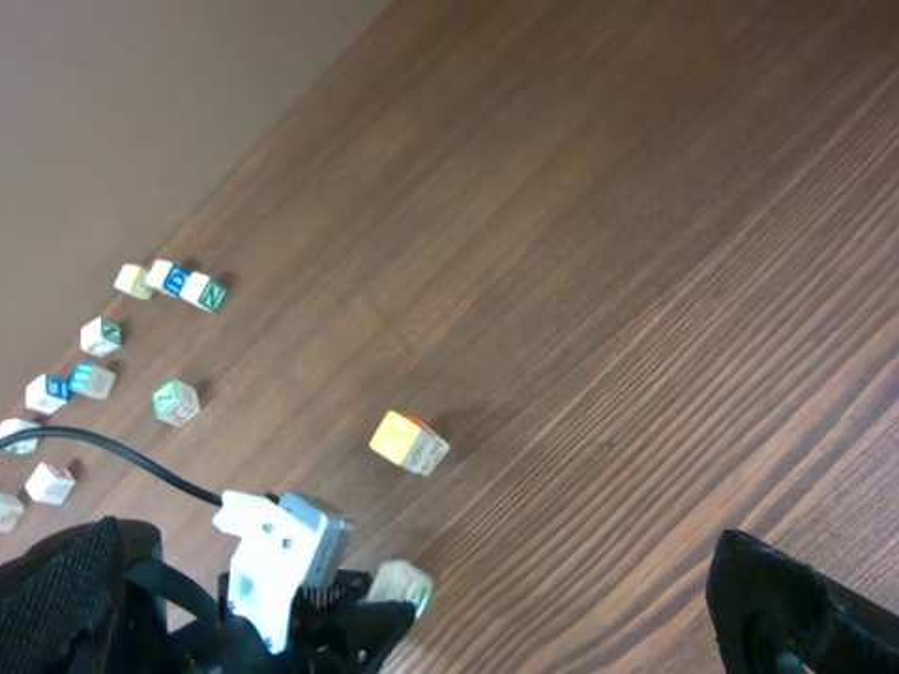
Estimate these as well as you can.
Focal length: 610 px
### Along the viewing direction, how far away is the yellow cube at 407,442? In cm, please.
42.0 cm.

### Determine the physical width of the yellow cube at 407,442. In cm, please.
3.2 cm.

